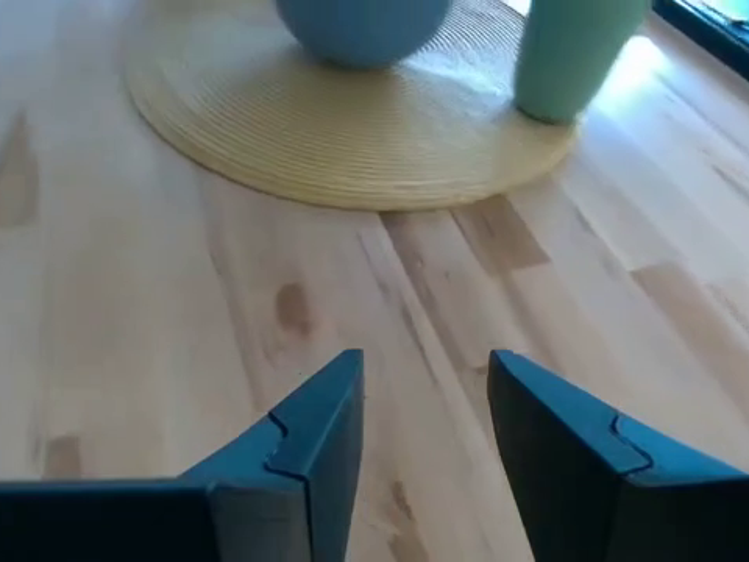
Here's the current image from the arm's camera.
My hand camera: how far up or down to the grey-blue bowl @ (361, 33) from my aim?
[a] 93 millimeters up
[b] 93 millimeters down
a
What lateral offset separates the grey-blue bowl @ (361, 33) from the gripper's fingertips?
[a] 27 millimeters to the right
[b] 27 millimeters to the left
b
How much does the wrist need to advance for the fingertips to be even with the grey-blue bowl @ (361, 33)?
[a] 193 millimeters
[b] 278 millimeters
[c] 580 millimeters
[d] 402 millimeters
b
